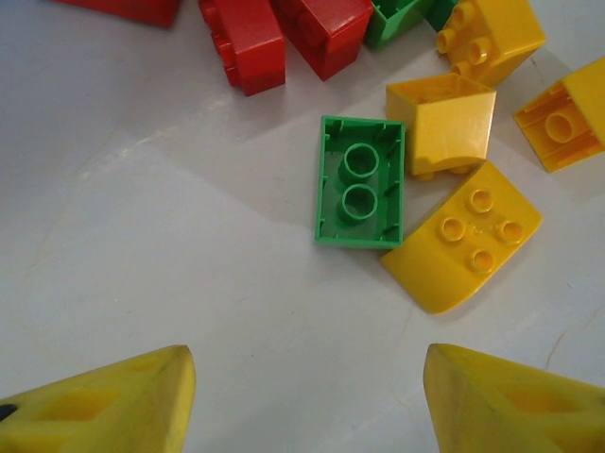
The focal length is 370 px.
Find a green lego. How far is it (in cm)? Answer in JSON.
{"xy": [360, 192], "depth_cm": 14.0}
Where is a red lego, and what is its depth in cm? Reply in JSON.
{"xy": [247, 33], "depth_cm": 13.4}
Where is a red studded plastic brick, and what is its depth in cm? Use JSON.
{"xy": [158, 13], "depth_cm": 15.5}
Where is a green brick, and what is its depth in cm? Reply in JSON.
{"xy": [440, 13], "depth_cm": 16.3}
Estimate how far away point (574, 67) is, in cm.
17.1
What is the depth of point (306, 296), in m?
0.152
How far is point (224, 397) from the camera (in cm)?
14.5
